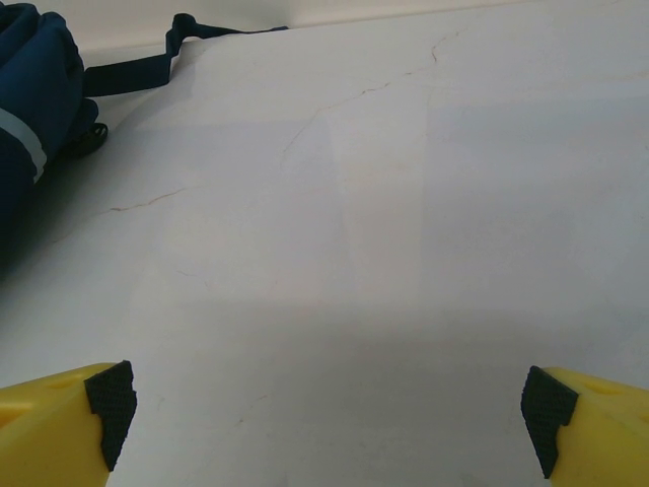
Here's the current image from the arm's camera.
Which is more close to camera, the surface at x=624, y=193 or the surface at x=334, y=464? the surface at x=334, y=464
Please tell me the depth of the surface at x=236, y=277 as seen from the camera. 0.201 metres
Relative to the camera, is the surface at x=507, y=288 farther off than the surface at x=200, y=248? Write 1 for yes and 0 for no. 0
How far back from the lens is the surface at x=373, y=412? 0.150 metres
